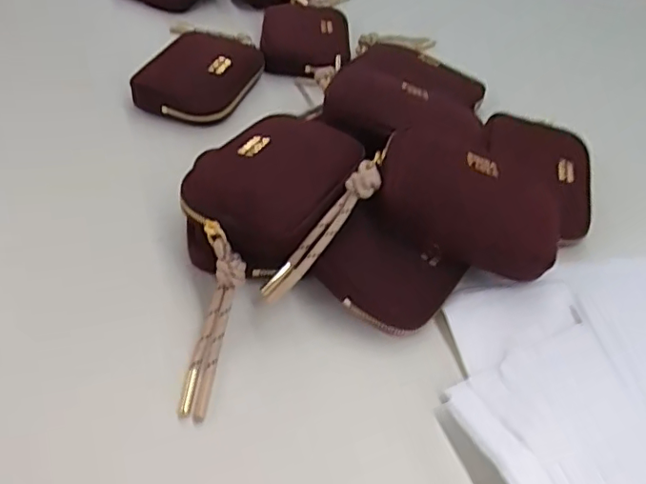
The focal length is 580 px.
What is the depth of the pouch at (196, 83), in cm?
48.5
